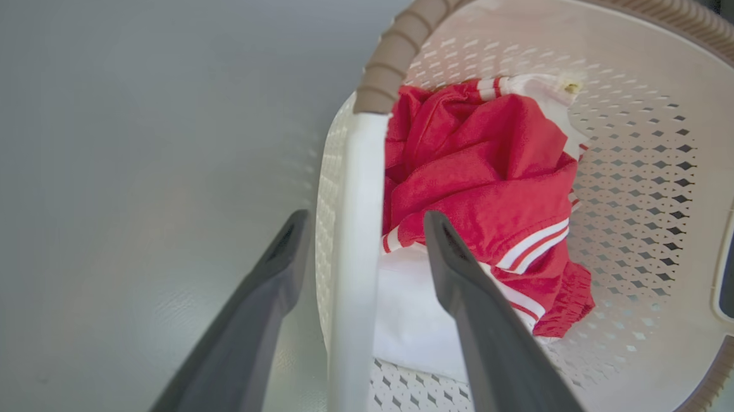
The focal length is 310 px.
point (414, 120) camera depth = 7.4 inches
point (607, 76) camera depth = 7.0 inches
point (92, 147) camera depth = 6.6 inches
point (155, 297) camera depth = 7.7 inches
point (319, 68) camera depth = 8.2 inches
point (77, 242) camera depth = 6.8 inches
